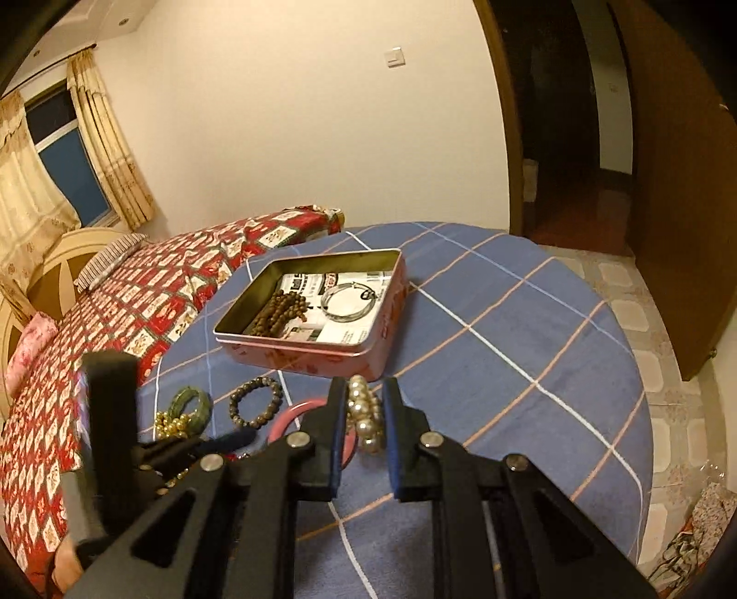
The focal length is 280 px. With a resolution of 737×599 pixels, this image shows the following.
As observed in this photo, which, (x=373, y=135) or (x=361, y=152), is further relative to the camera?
(x=361, y=152)

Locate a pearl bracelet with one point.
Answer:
[365,417]

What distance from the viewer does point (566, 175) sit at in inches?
76.16

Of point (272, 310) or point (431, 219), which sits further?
point (431, 219)

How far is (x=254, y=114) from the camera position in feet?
4.341

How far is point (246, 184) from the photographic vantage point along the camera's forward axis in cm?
173.7

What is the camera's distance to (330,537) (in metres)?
0.149

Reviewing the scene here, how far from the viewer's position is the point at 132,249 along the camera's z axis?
138.6 centimetres

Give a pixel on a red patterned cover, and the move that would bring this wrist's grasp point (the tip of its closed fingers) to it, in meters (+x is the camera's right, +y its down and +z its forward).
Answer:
(137, 295), offset (-0.709, -0.099, 0.566)

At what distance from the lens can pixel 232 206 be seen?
194.9 centimetres

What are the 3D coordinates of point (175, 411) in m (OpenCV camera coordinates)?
(-0.219, 0.115, 0.270)

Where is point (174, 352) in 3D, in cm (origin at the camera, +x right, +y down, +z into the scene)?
(-27.5, 5.6, 35.3)

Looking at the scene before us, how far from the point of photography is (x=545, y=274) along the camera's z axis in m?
0.268

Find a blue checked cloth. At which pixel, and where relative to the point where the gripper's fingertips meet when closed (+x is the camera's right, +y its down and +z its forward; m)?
(506, 349), offset (0.130, -0.005, 0.097)

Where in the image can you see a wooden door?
(681, 184)

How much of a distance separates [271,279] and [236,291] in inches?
3.25

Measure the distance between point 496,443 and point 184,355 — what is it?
15.44 inches

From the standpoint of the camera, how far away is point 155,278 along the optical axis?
2.450ft

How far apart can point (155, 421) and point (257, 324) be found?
0.611 ft

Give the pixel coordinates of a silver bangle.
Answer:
(346, 302)

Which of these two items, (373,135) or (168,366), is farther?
(373,135)

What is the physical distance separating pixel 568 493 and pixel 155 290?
899mm
